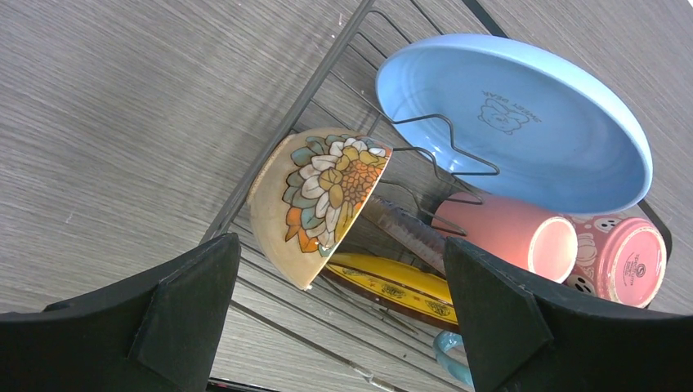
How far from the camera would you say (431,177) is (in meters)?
0.371

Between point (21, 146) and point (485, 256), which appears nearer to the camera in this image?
point (485, 256)

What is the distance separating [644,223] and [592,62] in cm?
26.7

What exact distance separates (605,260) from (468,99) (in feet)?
0.572

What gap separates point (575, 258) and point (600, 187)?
0.089 meters

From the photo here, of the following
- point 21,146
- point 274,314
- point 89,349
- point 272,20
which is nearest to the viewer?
point 89,349

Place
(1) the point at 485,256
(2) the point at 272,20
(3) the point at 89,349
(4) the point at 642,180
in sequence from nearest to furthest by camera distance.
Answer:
(3) the point at 89,349 < (1) the point at 485,256 < (4) the point at 642,180 < (2) the point at 272,20

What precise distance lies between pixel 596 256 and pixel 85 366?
34.6 cm

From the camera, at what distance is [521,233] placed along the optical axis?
0.266m

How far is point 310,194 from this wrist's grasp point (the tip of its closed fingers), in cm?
5.1

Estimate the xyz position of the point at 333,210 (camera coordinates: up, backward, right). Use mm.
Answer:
(-7, -191, -7)

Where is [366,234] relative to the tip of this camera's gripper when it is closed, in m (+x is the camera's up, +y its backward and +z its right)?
(-0.018, -0.193, 0.023)

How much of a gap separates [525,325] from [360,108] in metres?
0.276

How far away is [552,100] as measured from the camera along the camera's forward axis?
222 mm

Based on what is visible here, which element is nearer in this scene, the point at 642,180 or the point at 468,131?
the point at 642,180

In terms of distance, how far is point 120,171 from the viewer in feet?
0.851

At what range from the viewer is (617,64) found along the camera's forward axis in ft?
1.572

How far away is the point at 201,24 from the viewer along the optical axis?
0.891ft

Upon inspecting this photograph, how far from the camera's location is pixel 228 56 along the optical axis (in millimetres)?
282

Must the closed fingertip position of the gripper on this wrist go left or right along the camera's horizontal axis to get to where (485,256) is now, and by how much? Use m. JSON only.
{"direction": "right", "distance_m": 0.047}

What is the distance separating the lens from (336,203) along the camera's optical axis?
7.52 inches

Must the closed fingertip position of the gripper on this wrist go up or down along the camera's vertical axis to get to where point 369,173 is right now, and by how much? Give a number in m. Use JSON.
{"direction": "up", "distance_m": 0.031}

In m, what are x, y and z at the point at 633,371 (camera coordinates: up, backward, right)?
(-0.027, -0.055, 0.045)

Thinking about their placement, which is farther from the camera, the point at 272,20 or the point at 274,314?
the point at 274,314

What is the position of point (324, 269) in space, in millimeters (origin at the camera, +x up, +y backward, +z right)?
(-64, -309, -20)

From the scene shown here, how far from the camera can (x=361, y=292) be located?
335 millimetres

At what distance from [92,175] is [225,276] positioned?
0.623ft
